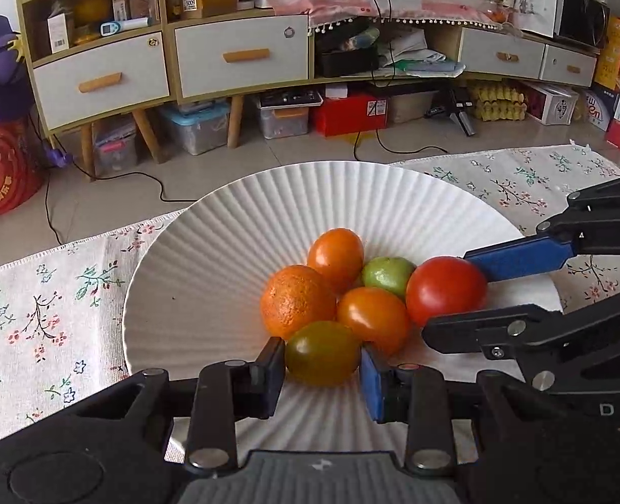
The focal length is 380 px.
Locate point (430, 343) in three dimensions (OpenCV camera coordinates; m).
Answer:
(0.050, 0.038, 0.148)

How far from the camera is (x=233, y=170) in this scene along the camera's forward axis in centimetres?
97.9

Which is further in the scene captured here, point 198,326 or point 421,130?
point 421,130

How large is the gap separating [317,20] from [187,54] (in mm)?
352

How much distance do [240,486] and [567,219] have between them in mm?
157

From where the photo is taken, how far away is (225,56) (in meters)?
0.863

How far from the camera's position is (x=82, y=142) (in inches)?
34.83

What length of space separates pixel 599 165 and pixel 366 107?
0.839m

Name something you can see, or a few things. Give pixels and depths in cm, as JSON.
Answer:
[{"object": "plate", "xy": [191, 270], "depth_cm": 18.9}, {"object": "olive tomato", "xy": [323, 353], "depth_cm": 14.6}]

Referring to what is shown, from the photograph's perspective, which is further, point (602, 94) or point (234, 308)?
point (602, 94)

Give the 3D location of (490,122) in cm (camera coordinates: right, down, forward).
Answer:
(70.8, -51.7, 130.1)

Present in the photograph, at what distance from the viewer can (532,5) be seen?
3.608 feet

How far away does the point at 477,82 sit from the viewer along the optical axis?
1.224 metres

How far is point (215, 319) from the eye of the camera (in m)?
0.175

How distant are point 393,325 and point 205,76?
927mm

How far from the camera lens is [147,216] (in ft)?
2.715

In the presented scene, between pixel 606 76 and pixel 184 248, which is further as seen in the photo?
pixel 606 76

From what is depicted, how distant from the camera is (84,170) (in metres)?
0.952
